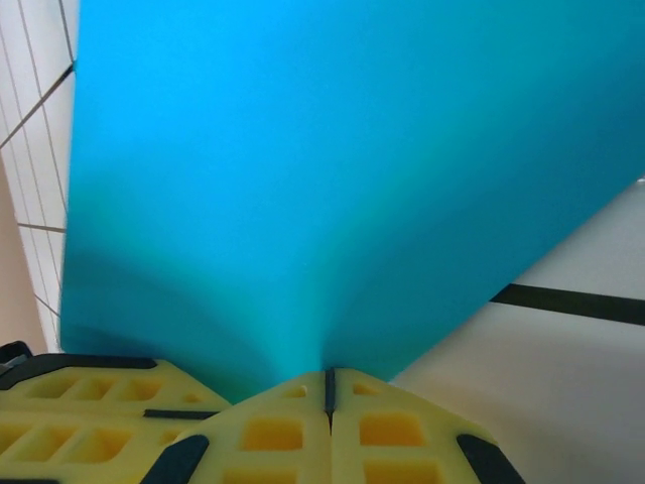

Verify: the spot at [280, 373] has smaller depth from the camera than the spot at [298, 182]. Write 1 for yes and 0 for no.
0

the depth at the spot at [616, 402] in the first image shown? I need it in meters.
roughly 0.063 meters

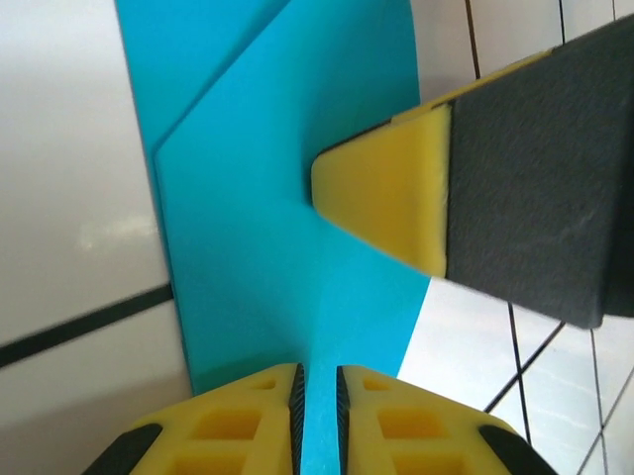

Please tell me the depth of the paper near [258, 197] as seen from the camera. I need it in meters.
roughly 0.095 meters

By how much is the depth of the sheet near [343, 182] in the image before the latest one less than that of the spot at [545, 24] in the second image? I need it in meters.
0.121 meters

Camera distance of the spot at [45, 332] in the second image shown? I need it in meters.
roughly 0.069 meters

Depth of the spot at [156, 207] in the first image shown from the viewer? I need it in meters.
roughly 0.109 meters

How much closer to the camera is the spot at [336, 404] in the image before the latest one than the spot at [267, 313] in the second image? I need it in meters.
0.024 meters

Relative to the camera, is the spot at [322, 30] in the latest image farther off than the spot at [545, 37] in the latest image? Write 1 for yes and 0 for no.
0

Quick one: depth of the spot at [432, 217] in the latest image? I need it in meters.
roughly 0.077 meters

